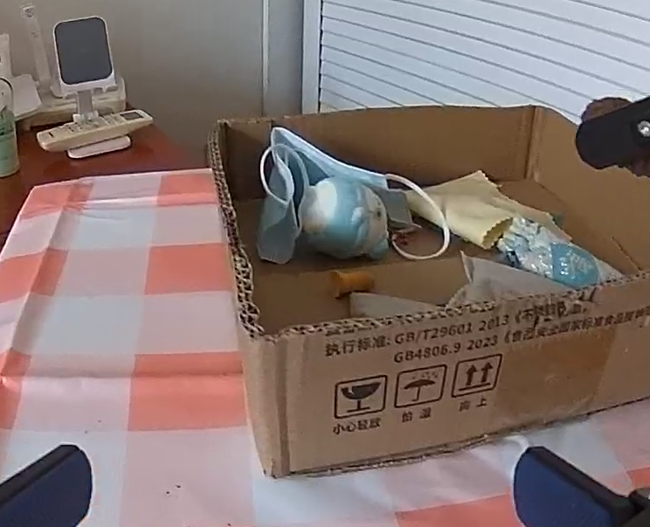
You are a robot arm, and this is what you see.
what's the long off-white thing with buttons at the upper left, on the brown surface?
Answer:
a remote control
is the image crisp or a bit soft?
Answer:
a bit soft
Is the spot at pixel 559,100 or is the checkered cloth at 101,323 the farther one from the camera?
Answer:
the spot at pixel 559,100
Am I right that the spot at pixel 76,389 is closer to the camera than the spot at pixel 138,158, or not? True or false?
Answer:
true
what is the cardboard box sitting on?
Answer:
a red and white checkered cloth
